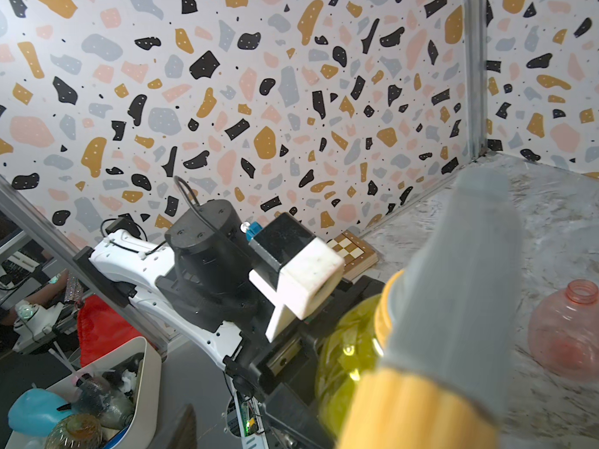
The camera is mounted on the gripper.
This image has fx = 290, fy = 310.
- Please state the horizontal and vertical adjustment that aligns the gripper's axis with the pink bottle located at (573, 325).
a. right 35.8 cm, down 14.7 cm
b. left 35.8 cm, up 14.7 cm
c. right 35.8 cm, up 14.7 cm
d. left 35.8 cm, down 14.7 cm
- a
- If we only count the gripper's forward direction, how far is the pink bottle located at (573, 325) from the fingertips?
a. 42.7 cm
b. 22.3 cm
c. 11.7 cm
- b
